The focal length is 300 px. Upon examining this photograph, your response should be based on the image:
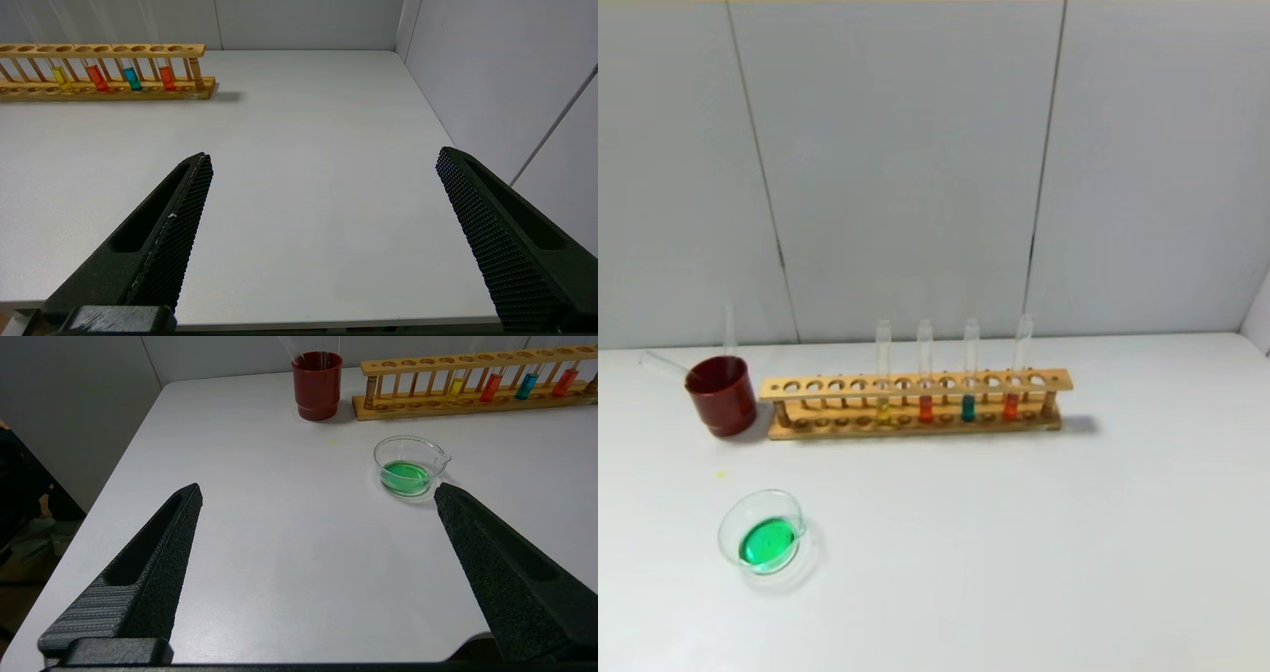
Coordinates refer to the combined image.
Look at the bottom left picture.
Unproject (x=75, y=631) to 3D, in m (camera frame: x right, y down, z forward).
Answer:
(-0.047, 0.028, 0.064)

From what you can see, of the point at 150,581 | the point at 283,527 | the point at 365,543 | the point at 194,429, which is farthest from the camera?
the point at 194,429

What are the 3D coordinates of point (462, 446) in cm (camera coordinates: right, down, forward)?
(24.4, -8.0, 43.7)

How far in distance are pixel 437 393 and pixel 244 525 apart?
0.406 m

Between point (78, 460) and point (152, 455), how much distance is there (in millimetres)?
551

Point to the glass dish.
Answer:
[411,466]

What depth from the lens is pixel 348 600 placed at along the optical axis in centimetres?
29.0

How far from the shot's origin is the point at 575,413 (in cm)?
47.8

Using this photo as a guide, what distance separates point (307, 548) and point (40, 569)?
1478mm

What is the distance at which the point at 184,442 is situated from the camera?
49.8cm

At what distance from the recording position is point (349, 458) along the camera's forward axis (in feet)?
1.439

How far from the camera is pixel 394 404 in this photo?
50.6cm

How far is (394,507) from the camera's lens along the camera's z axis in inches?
14.50

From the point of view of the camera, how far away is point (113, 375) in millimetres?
677

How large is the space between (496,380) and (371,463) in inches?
10.04

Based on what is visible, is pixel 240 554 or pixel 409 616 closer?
pixel 409 616

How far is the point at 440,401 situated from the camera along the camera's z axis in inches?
19.82
